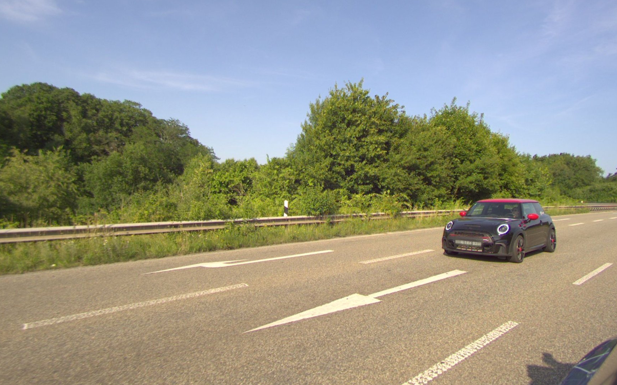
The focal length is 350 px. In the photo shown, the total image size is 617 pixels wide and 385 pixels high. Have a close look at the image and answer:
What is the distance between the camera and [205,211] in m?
10.6

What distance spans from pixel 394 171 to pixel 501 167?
12.7m

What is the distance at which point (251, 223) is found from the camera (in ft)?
36.8

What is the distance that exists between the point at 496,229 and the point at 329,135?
41.7 feet

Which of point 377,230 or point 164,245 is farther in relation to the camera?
point 377,230

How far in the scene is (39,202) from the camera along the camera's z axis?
37794 millimetres

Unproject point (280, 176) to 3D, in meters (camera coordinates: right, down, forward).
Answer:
(-1.39, -0.76, 17.49)

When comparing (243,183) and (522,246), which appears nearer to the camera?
(522,246)

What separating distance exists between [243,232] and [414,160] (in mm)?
12742

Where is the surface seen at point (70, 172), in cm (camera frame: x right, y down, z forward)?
(-2962, -239, 4339)

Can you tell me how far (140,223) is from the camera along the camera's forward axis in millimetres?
9140

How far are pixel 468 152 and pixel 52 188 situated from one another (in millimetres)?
40932

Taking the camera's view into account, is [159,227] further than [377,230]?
No

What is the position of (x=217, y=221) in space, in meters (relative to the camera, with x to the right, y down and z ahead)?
(-2.74, 0.83, 10.57)

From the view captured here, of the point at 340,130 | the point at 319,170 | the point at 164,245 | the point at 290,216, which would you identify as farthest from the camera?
the point at 340,130

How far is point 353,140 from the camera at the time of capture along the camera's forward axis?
20047 mm

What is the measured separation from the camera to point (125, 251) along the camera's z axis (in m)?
8.11

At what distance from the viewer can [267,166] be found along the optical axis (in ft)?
58.8

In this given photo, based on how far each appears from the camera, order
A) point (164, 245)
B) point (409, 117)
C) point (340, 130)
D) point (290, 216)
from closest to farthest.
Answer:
point (164, 245) → point (290, 216) → point (340, 130) → point (409, 117)

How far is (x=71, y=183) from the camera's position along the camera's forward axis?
156 feet

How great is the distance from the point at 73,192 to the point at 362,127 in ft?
126

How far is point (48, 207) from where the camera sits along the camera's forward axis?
38945 millimetres

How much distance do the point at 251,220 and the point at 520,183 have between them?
28562 millimetres
